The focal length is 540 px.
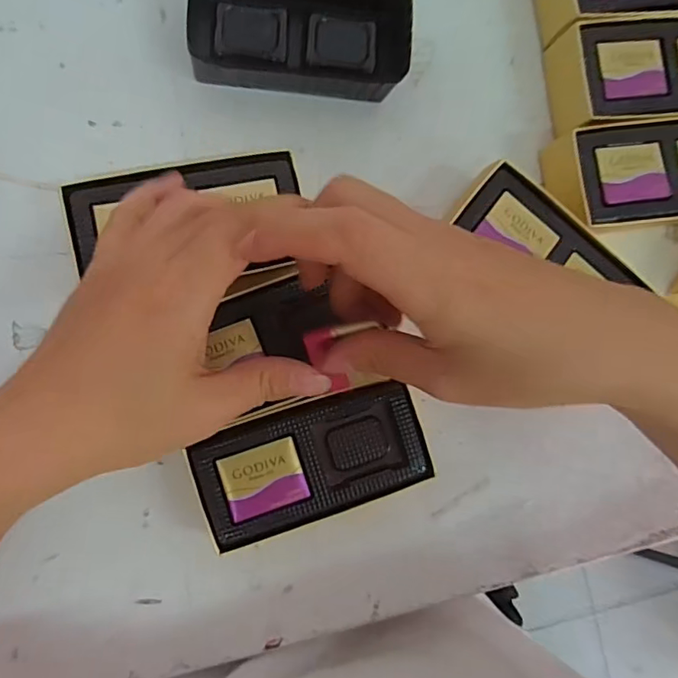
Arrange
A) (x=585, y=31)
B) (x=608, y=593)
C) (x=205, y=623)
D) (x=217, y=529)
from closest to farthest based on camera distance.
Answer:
(x=217, y=529)
(x=205, y=623)
(x=585, y=31)
(x=608, y=593)

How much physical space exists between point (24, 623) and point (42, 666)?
2.4 centimetres

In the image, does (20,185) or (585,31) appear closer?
(20,185)

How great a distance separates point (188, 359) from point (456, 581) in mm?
214

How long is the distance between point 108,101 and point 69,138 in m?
0.030

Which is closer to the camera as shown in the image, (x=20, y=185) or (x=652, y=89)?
(x=20, y=185)

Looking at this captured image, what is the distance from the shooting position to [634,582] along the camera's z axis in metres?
1.122

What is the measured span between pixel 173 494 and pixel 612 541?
9.96 inches

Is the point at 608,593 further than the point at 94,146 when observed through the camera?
Yes

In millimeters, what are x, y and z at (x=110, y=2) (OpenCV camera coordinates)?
(-126, -184, 281)

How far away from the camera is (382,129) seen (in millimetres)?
314

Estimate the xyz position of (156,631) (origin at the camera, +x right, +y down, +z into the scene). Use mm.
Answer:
(-96, 151, 266)

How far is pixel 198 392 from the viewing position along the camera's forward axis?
0.188m

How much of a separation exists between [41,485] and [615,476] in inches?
12.10

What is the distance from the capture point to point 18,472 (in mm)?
170

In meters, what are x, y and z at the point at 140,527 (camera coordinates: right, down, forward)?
(-0.104, 0.099, 0.268)

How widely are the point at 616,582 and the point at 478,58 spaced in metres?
1.135

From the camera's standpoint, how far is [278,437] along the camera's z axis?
26.0cm

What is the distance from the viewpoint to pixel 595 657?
1.153 metres

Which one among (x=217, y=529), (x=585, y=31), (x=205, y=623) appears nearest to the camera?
(x=217, y=529)

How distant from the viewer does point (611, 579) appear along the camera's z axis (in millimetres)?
1140

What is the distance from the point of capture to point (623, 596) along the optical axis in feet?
3.717

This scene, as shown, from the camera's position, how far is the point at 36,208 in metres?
0.267
